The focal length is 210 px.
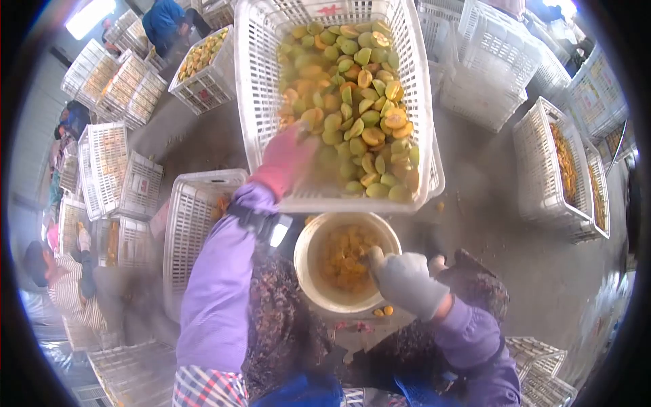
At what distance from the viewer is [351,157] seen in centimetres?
47.2

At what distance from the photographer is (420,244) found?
0.67 m

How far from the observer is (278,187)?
0.31 m

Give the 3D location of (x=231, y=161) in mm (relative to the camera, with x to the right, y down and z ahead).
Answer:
(-442, -215, 897)

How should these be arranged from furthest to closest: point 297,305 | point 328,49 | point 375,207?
point 328,49
point 375,207
point 297,305

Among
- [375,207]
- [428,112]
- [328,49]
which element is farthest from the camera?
[328,49]

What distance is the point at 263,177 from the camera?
0.31m

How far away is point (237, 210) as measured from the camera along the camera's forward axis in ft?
0.91

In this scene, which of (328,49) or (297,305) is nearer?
(297,305)

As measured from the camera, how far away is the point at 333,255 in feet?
2.26

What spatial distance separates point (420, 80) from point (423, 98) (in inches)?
1.35

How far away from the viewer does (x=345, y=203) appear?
16.98 inches

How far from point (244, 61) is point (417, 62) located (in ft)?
1.14

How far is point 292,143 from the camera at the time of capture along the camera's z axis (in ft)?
1.15

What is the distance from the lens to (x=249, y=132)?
0.39 m

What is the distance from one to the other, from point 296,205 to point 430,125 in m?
0.32

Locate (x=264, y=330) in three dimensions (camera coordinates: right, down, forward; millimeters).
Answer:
(-105, 215, 306)

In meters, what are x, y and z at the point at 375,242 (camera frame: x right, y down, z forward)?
(0.159, 0.111, 0.632)

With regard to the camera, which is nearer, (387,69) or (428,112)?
(428,112)

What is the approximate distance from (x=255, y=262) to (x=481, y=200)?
86.0 centimetres

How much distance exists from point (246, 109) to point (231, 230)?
0.26 metres

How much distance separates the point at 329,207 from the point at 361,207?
0.07m

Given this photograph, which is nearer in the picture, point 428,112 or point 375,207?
point 428,112
